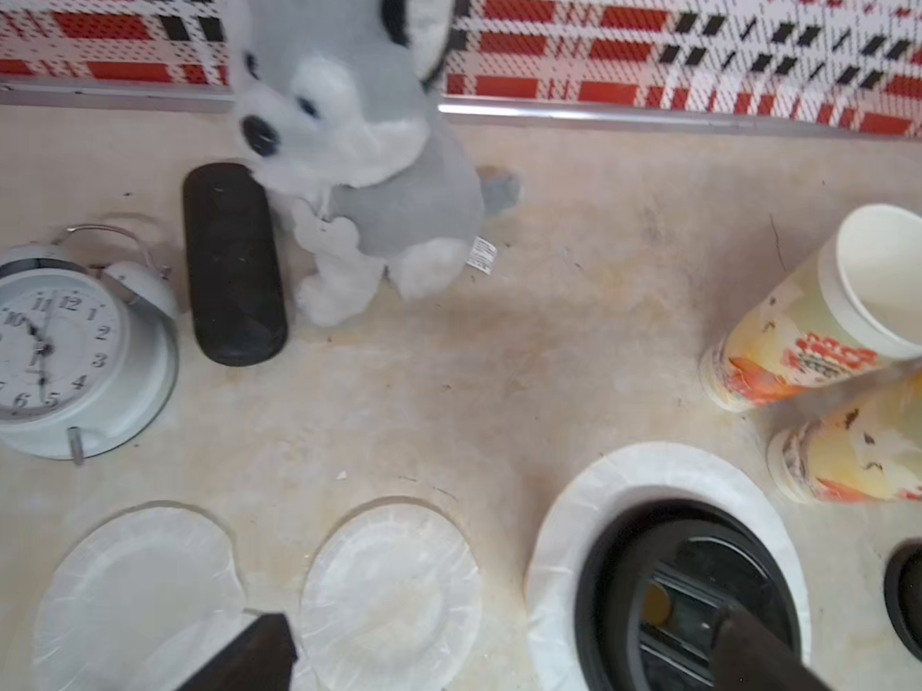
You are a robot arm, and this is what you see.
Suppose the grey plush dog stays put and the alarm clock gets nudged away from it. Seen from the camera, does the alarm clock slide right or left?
left
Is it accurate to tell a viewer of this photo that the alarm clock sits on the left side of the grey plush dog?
yes
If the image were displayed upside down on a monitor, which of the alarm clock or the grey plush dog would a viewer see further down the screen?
the grey plush dog
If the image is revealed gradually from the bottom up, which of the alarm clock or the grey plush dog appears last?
the grey plush dog
